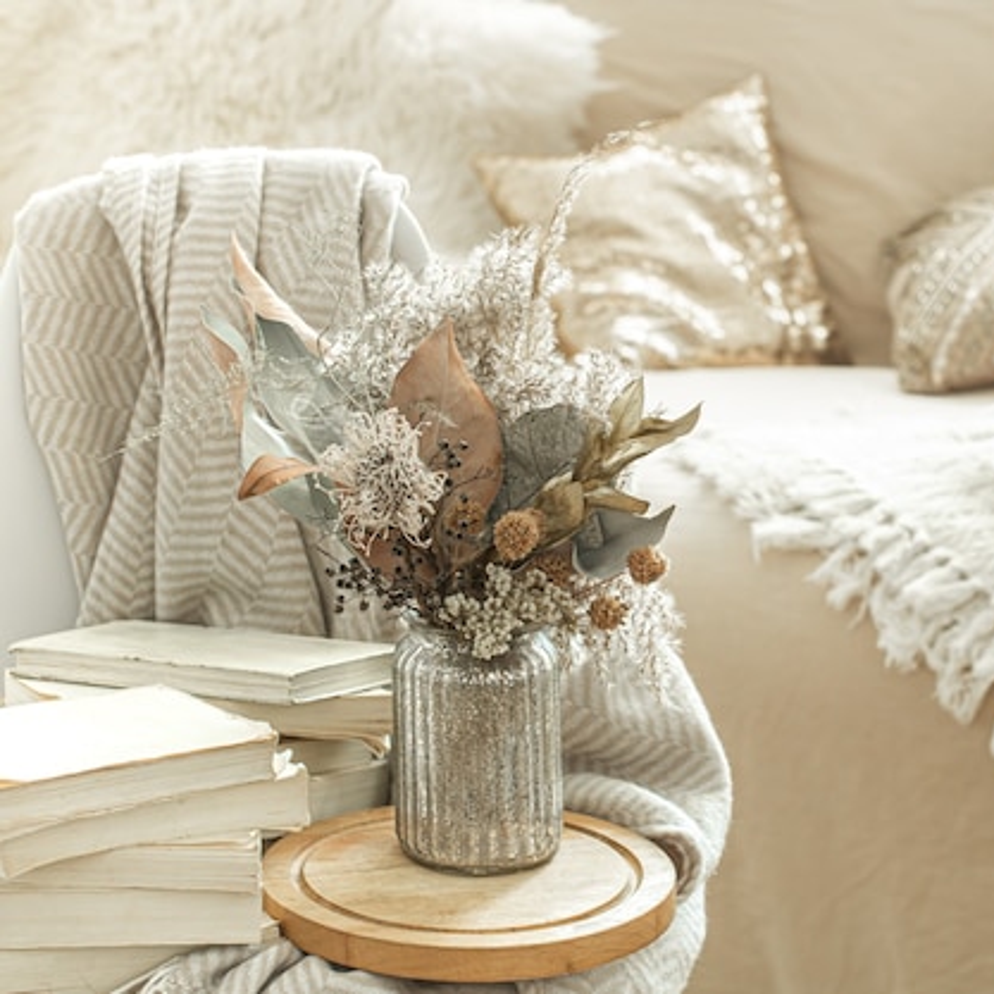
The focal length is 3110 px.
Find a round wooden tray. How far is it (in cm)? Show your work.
Location: (466, 914)
Edge pixels: (265, 899), (671, 909)
Span in pixels = √((671 - 265)² + (909 - 899)²) = 406 px
True span ≈ 25.8 cm
Depth = focal length · true span / span in pixels = 3110 · 25.8 / 406 = 197.6 cm
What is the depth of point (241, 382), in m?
2.00
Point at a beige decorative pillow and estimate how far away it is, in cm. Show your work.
Location: (678, 244)
Edge pixels: (482, 158), (825, 315)
Span in pixels = √((825 - 482)² + (315 - 158)²) = 377 px
True span ≈ 45.5 cm
Depth = focal length · true span / span in pixels = 3110 · 45.5 / 377 = 375.3 cm
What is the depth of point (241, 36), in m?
3.79
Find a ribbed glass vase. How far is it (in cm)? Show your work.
Location: (477, 752)
Edge pixels: (454, 635), (487, 873)
Span in pixels = √((487 - 454)² + (873 - 635)²) = 240 px
True span ≈ 15.6 cm
Depth = focal length · true span / span in pixels = 3110 · 15.6 / 240 = 202.2 cm
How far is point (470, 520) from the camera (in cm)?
194.0
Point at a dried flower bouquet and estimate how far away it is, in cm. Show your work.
Location: (458, 449)
Edge pixels: (234, 272), (673, 611)
Span in pixels = √((673 - 234)² + (611 - 272)²) = 555 px
True span ≈ 35.2 cm
Depth = focal length · true span / span in pixels = 3110 · 35.2 / 555 = 197.2 cm
